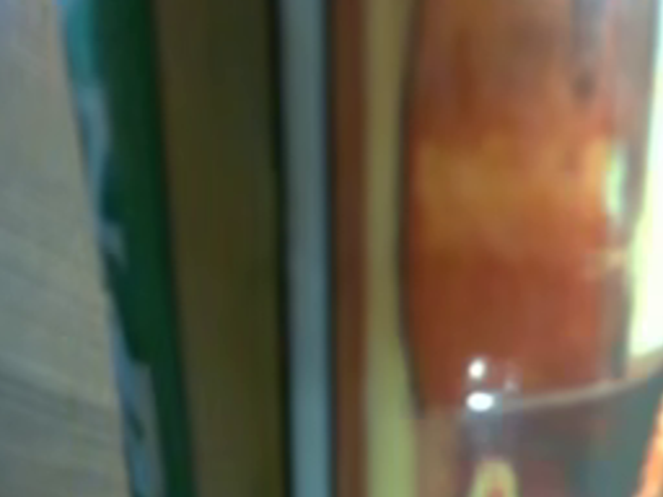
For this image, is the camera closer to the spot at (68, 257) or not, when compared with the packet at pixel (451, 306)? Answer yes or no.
No.
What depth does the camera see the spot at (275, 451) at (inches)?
Estimated at 2.5in.
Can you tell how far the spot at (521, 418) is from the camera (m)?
Looks like 0.061m.
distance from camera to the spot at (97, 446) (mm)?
It's roughly 181mm from the lens.
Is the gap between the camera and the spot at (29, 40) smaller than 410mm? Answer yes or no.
Yes.
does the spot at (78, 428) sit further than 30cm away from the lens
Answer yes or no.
No.
